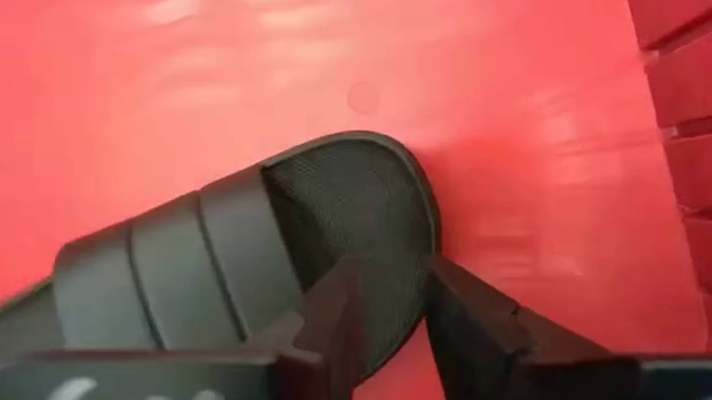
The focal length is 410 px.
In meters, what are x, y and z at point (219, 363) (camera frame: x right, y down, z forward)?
(-0.012, 0.014, 0.035)

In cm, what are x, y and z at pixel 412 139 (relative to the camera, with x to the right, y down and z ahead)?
(2.4, -2.6, 17.3)

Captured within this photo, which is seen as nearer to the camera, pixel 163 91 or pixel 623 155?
pixel 623 155

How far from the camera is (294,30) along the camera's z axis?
0.179 metres

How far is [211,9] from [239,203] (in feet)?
0.331

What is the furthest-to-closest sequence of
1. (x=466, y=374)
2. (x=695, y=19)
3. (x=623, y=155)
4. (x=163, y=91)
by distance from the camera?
(x=163, y=91)
(x=623, y=155)
(x=695, y=19)
(x=466, y=374)

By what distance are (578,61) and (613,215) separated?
0.063 m

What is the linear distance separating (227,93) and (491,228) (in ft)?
0.434

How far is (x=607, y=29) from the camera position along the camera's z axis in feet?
0.513

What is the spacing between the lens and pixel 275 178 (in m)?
0.163

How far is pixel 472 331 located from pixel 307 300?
3.1 centimetres

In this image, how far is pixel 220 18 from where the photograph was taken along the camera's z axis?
7.24 inches

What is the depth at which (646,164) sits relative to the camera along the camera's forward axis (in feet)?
0.518

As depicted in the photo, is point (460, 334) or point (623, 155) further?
point (623, 155)

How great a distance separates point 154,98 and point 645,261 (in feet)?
0.745

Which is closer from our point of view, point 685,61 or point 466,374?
point 466,374

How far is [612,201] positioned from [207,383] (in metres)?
0.171

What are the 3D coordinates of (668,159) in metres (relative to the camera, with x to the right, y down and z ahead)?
(0.122, -0.016, 0.156)

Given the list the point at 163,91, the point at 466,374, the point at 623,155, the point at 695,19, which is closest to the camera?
the point at 466,374

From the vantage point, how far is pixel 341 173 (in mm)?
163

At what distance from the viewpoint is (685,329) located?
15.8cm

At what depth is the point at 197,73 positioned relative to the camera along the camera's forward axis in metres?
0.188

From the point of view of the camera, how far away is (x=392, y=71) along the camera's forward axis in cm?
17.3
